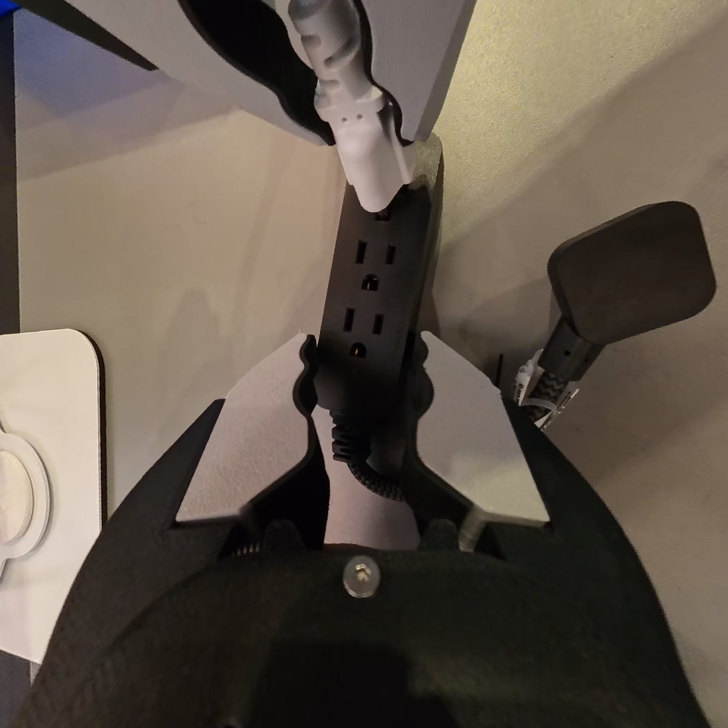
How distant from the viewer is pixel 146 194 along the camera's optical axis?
0.192 meters

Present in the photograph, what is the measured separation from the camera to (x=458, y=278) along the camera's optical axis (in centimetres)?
14.0

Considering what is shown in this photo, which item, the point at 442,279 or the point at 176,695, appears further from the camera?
the point at 442,279

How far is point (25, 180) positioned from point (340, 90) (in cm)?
28.7

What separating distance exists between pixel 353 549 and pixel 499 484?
0.112 metres

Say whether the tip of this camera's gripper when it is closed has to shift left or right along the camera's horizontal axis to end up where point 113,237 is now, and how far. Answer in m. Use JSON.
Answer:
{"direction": "left", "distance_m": 0.164}

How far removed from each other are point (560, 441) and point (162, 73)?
0.303 metres

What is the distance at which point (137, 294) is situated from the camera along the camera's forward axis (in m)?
0.193

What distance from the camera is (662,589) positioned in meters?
0.117

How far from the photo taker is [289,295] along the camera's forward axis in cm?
16.4

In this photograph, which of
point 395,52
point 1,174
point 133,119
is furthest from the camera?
point 1,174

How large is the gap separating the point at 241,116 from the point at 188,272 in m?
0.093

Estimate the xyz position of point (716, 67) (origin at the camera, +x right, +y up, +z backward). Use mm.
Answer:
(132, 111, -114)

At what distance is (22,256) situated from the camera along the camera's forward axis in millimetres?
224

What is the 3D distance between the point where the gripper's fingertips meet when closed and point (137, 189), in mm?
182

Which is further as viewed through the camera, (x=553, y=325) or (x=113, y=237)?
(x=113, y=237)

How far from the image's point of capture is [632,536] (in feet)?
0.395

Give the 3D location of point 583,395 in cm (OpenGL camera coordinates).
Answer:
(9.0, -1.3, -12.6)

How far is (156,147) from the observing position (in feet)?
0.622

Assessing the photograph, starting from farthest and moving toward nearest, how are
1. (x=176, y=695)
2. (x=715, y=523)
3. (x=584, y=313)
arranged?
1. (x=715, y=523)
2. (x=584, y=313)
3. (x=176, y=695)

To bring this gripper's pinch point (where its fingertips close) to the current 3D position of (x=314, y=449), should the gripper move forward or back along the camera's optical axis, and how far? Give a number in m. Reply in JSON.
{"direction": "back", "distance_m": 0.068}

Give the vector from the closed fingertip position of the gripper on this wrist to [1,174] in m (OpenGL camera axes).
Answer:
(-0.274, 0.132, -0.088)

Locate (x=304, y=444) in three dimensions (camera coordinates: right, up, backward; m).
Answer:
(-0.015, -0.020, -0.076)

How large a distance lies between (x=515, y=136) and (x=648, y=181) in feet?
0.181

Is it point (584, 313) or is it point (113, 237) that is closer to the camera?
point (584, 313)

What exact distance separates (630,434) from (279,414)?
13.5cm

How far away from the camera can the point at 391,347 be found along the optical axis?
12.4 cm
